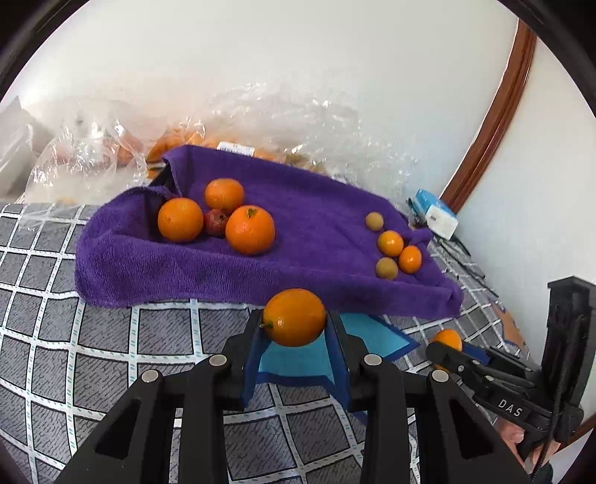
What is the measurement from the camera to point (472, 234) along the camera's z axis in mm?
534

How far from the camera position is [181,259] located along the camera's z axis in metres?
0.13

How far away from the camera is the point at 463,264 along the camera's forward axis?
0.40 m

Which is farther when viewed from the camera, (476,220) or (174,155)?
(476,220)

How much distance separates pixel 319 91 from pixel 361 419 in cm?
48.1

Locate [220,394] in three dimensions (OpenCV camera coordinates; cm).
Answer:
(-2.5, 4.6, 6.5)

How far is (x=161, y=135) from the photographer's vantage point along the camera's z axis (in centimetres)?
23.2

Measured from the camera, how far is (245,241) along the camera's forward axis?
0.18 m

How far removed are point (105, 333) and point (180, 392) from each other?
0.284ft

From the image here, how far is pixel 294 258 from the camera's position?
0.21 m

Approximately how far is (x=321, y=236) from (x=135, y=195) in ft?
0.64

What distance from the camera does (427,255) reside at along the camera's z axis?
0.883 feet

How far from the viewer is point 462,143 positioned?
1.559 ft

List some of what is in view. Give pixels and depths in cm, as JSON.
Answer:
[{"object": "grid cloth", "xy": [112, 335], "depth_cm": 10.3}]

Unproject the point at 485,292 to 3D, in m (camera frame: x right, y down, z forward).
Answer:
(0.396, 0.071, 0.350)

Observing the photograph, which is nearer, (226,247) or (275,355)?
(275,355)

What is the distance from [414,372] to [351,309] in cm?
8.5

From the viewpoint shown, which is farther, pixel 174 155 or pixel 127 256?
pixel 174 155
